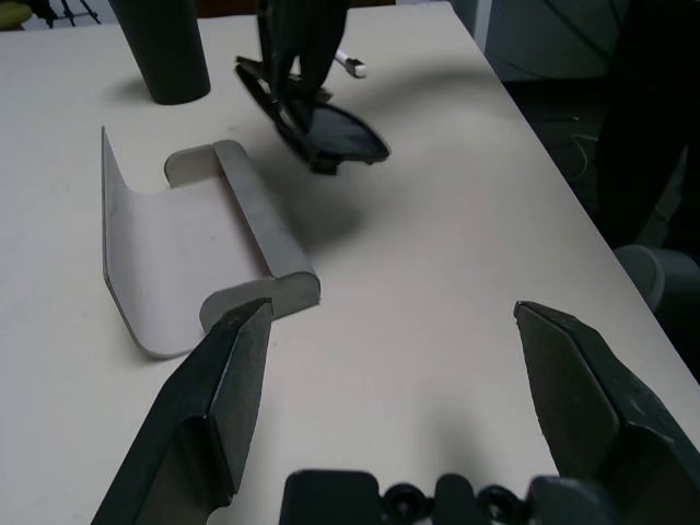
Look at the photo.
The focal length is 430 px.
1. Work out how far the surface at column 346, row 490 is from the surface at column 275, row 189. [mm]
I get 250mm.
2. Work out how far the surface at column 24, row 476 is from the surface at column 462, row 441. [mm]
I get 162mm.
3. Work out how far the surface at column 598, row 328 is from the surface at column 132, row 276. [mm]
I get 226mm.
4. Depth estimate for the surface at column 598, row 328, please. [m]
Looks like 0.186m.
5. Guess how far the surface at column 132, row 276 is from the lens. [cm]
The depth is 22.3cm.
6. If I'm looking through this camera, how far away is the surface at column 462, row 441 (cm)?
15.6cm, roughly.
